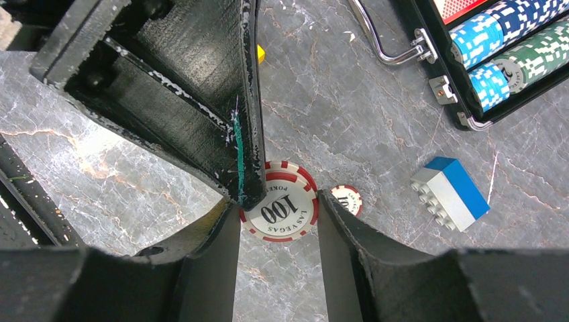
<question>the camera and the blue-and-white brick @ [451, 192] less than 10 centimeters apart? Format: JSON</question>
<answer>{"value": false}</answer>
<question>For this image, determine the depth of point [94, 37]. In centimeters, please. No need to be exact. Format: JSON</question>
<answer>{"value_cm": 8}</answer>
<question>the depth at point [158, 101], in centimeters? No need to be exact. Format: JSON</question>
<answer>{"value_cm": 10}</answer>
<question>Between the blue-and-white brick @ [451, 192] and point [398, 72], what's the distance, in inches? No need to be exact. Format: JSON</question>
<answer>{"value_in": 5}</answer>
